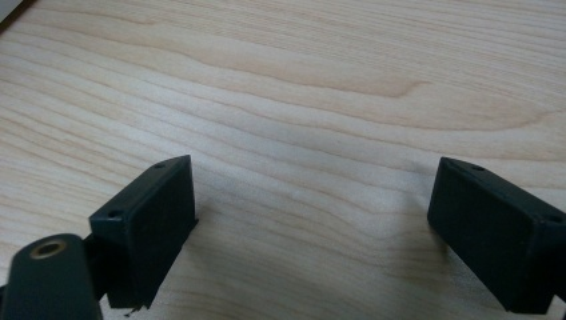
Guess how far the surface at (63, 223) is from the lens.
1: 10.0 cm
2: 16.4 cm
1
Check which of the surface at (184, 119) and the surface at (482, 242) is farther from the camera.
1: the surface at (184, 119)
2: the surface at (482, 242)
1
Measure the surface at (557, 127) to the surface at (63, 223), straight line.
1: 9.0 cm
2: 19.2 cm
2
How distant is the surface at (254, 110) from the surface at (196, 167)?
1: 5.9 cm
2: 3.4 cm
2
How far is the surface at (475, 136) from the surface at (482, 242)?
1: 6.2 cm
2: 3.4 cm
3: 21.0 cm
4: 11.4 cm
1
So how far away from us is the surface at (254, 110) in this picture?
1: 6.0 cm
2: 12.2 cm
2
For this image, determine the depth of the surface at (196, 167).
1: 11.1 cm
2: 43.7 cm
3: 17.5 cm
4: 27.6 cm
1
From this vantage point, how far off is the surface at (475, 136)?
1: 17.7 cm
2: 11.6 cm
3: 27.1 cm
2
